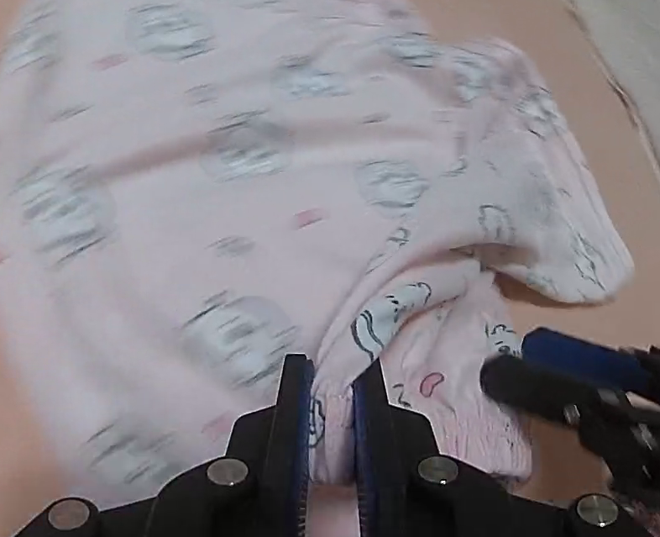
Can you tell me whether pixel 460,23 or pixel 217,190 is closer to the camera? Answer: Pixel 217,190
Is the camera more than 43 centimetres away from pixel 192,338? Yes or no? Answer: No
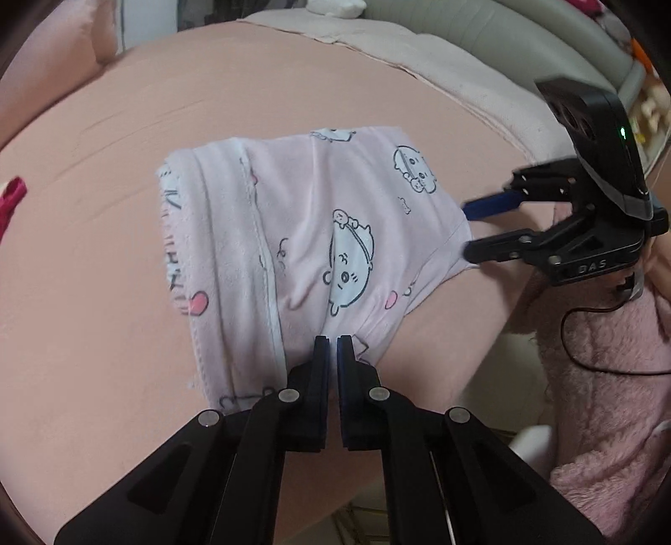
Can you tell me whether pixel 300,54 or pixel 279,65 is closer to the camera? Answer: Pixel 279,65
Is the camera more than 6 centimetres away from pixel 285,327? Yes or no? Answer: Yes
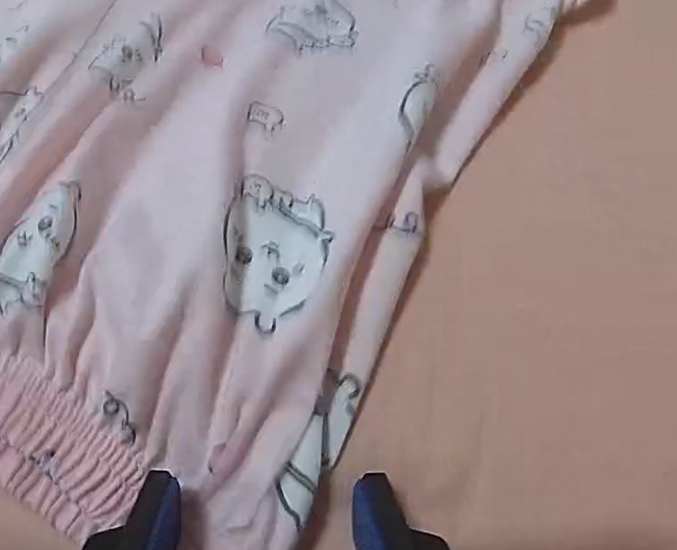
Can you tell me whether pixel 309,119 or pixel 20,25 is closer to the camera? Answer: Pixel 309,119
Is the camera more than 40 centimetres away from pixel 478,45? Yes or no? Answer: No
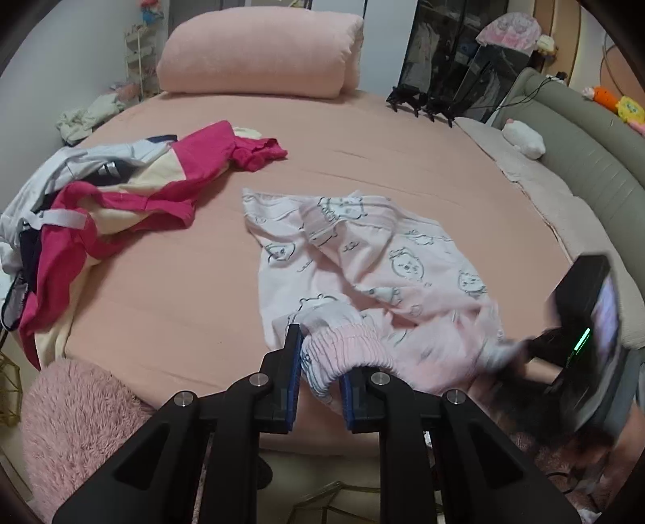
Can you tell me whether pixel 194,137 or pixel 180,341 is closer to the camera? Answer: Pixel 180,341
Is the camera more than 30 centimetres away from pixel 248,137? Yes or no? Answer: Yes
